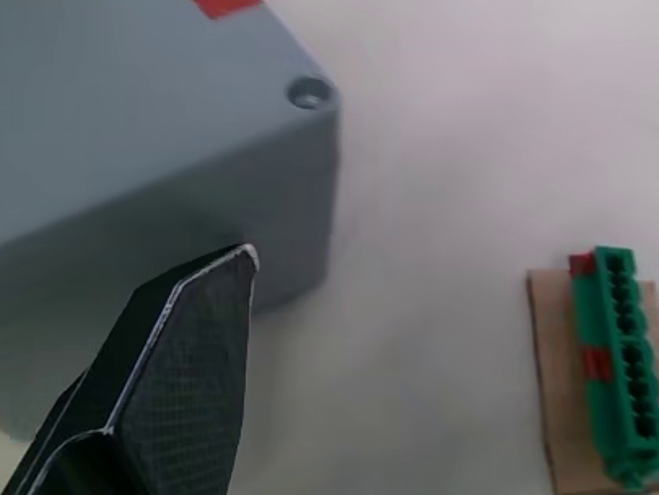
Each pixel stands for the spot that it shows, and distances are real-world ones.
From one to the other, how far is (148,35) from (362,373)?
7.6cm

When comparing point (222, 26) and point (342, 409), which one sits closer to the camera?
point (222, 26)

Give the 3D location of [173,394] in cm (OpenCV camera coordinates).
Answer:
(-1.7, 1.6, 7.5)

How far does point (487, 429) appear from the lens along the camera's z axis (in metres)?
0.13

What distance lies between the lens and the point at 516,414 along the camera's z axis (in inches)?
5.34

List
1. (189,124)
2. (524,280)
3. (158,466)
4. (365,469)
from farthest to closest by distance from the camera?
(524,280) > (365,469) > (189,124) > (158,466)

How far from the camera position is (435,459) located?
0.13m

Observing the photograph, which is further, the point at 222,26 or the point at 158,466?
the point at 222,26

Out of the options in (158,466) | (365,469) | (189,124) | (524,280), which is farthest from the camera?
(524,280)

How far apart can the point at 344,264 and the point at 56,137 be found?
7.3 centimetres

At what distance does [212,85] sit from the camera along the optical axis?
0.10 meters

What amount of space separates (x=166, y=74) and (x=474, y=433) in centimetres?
9.1

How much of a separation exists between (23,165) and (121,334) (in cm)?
2.7

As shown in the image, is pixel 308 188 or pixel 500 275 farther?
pixel 500 275

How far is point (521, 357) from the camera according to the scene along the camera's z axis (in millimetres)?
142

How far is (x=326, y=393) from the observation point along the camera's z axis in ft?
0.43

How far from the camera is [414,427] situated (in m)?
0.13

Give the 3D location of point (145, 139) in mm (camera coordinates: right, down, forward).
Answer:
(-25, -15, 89)

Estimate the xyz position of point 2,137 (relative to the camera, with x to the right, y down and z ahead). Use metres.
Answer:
(-0.043, -0.015, 0.088)

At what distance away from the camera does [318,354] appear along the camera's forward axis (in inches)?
5.30

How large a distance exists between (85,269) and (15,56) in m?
0.04

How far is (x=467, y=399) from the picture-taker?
0.443ft

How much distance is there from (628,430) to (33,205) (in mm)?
107
